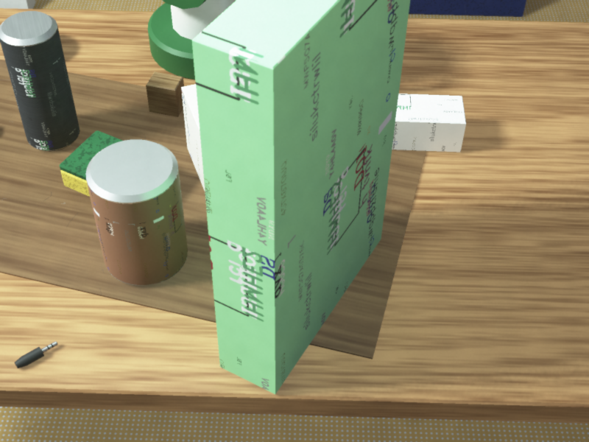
Q: Could you work out the distance between the box located at [293, 165] and the plug located at [33, 356]?
A: 30.2 centimeters.
Q: distance the can located at [138, 211] and the spot at [276, 24]
A: 25.5 centimeters.
Q: I wonder if the can located at [138, 211] is further away from the camera than the box located at [293, 165]. Reply YES or NO.
A: YES.
Q: Please tell me the depth of the spot at [151, 0] as seen from the camera.
A: 220.2 centimeters.
